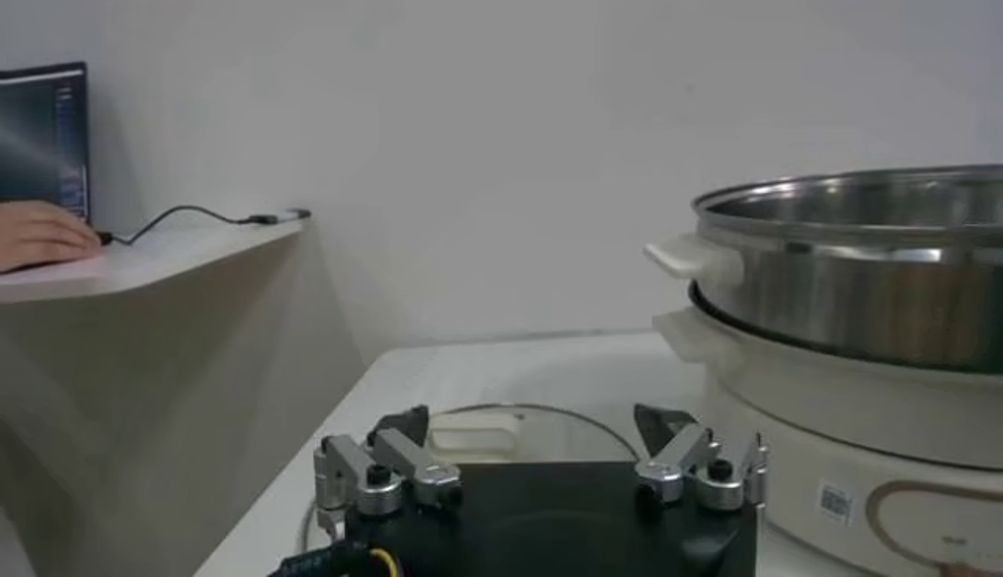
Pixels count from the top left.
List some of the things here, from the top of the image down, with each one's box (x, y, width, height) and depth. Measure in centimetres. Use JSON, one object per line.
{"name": "laptop", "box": [0, 63, 91, 160], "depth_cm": 68.9}
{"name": "stainless steel steamer pot", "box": [646, 165, 357, 208], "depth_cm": 25.1}
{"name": "white electric cooker", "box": [654, 307, 349, 270], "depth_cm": 28.5}

